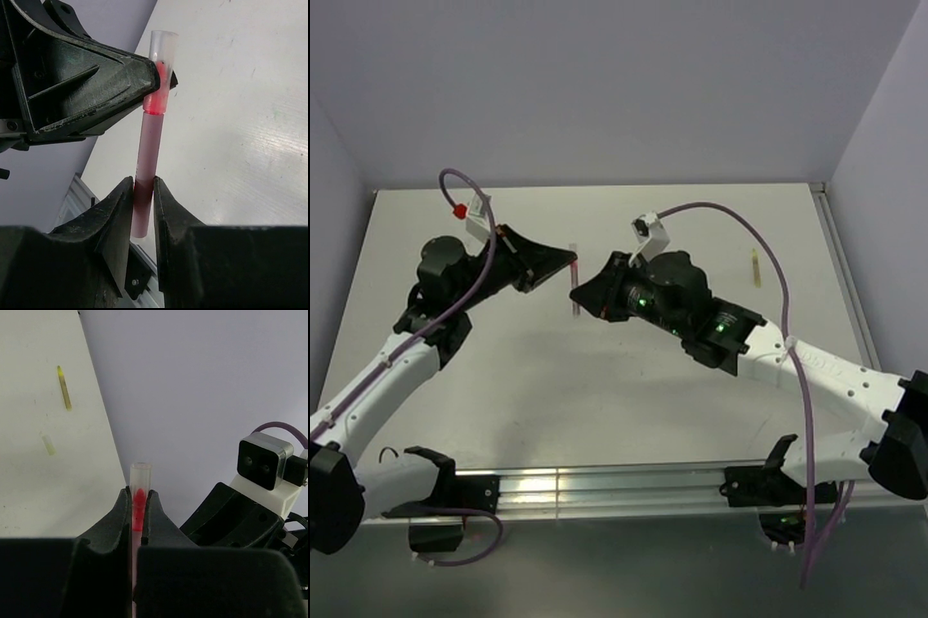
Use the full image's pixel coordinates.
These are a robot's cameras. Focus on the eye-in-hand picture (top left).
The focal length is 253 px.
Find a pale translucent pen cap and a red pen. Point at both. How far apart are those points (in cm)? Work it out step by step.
Pale translucent pen cap: at (163, 45), depth ≈ 11.9 cm
Red pen: at (150, 145), depth ≈ 13.3 cm
Offset in the image plane ≈ 4.7 cm
Depth offset = 13.3 − 11.9 = 1.4 cm
Total distance = √(offset in the image plane² + depth offset²) = √(4.7² + 1.4²) = 4.9 cm
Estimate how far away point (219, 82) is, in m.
0.461
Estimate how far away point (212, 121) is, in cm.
45.3
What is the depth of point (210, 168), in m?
0.433
